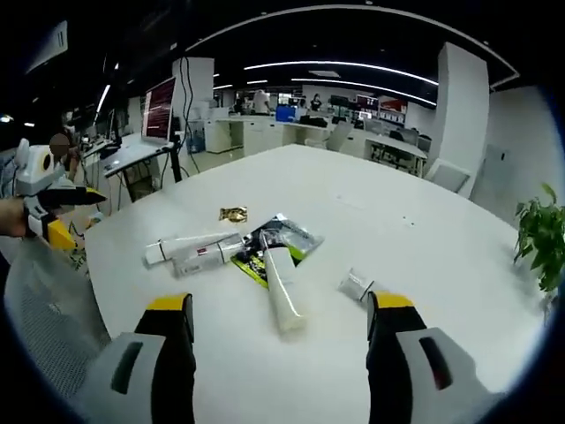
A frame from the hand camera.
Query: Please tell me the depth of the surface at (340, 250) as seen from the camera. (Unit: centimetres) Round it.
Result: I'd estimate 33 centimetres.
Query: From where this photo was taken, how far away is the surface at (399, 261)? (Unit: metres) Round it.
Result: Roughly 0.30 metres.
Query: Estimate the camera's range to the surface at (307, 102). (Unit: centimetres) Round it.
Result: Roughly 535 centimetres from the viewpoint.
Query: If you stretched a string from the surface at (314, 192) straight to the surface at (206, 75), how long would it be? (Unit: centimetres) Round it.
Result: Straight line: 508 centimetres.
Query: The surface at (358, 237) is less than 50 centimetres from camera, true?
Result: Yes.
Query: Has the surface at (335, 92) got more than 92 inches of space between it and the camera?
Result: Yes.
